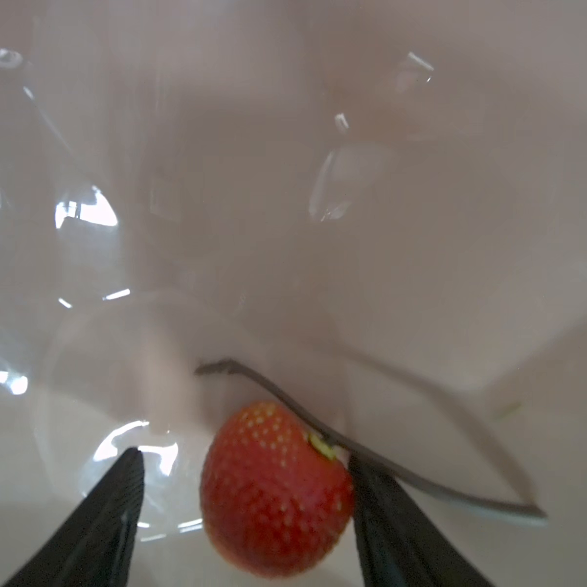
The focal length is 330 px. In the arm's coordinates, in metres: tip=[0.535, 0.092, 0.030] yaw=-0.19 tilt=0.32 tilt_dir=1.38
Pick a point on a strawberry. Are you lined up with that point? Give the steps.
Strawberry: pixel (276, 488)
Going straight down, the gripper lands at: (243, 477)
Error right in the picture ≈ 0.008 m
Error up in the picture ≈ 0.009 m, ignoring height (the point only appears below the landing spot because of the viewpoint)
Picture right, in the arm's axes = (cos(yaw), sin(yaw)) = (cos(-0.19), sin(-0.19)) = (0.982, -0.189)
Picture up, in the arm's axes = (-sin(yaw), cos(yaw)) = (0.189, 0.982)
Move = error right * picture right + error up * picture up = 0.008 * (0.982, -0.189) + 0.009 * (0.189, 0.982) = (0.010, 0.007) m
Goal = tip + move = (0.535, 0.092) + (0.010, 0.007) = (0.545, 0.099) m
Length of the move = sqrt(0.010^2 + 0.007^2) = 0.012 m
Lined up (within 0.02 m)? 0.012 < 0.02, so yes
